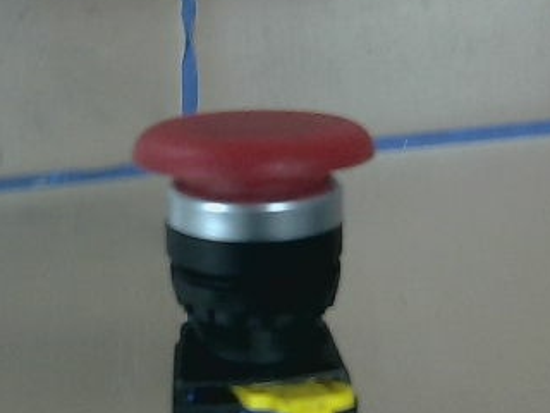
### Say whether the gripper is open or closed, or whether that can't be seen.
No gripper fingers are clearly visible, so it can't be determined.

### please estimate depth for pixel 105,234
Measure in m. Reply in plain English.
Roughly 0.454 m from the viewpoint.

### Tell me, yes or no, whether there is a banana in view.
No, there is no banana in view.

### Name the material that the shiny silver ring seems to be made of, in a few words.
Metal, or metal-look plastic

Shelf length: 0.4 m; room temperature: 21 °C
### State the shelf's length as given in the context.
The shelf's length is 0.4 m.

